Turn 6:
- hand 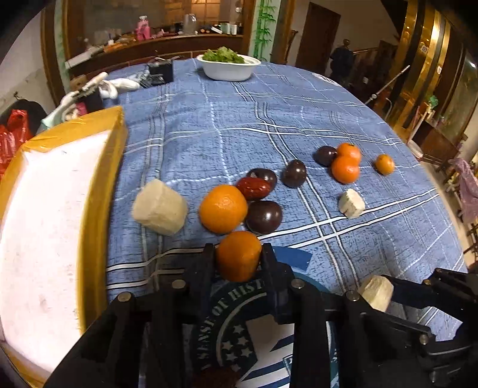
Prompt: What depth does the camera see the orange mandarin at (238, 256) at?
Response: 4.2 inches

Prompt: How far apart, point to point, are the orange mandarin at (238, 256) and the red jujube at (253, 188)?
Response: 2.2 inches

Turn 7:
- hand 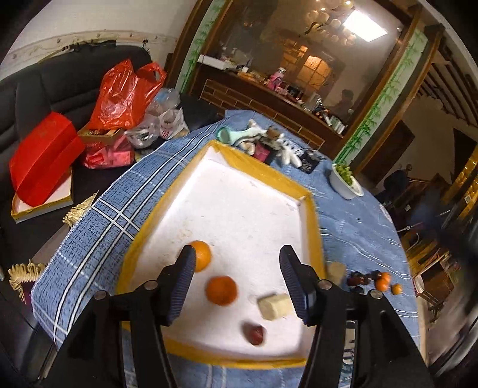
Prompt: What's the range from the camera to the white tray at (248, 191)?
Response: 13.3 inches

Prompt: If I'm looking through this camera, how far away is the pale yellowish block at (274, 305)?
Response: 7.0 inches

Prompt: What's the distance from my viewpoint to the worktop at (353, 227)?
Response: 17.1 inches

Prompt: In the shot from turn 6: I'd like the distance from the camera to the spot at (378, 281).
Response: 3.6 inches

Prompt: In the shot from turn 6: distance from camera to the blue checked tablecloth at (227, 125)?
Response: 9.1 inches

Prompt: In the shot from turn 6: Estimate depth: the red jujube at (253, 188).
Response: 5.5 inches

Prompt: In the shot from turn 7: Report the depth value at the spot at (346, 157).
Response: 51.9 inches

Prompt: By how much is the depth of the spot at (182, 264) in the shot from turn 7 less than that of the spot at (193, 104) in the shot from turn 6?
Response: 6.4 inches

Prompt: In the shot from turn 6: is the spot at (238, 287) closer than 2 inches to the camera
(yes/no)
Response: no

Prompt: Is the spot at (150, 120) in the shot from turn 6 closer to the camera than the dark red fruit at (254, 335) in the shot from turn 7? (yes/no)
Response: no

